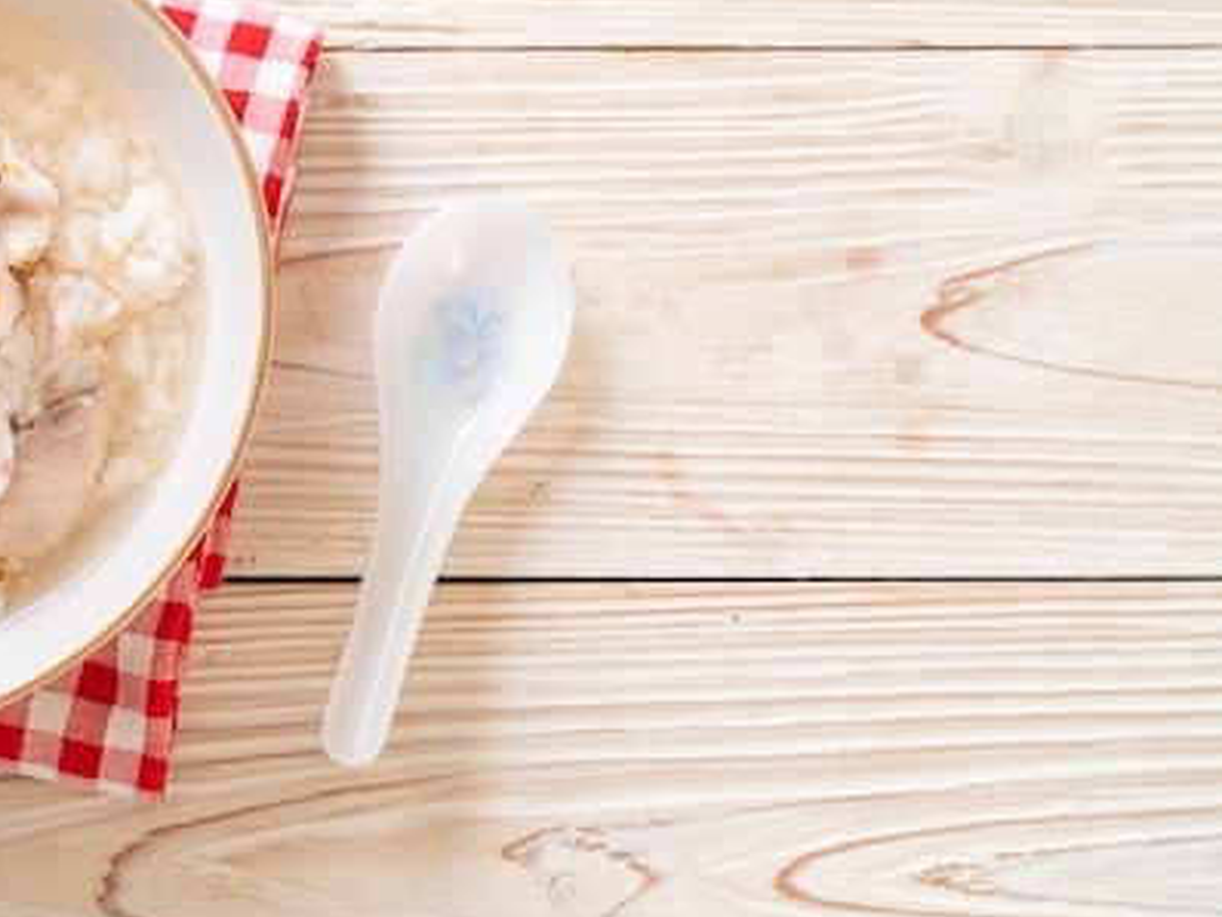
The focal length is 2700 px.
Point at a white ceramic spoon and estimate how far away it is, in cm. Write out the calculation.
Position in the image: (441, 426)
Opposite edges: (343, 764), (503, 198)
Apparent span = sqrt((503 - 343)**2 + (764 - 198)**2) = 588 px
Actual span ~ 13.6 cm
Depth = focal length * actual span / apparent span = 2700 * 13.6 / 588 = 62.4 cm
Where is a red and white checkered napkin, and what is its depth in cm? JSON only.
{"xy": [66, 709], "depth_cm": 61.6}
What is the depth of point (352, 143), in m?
0.637
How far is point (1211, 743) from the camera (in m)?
0.639
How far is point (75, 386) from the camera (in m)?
0.595
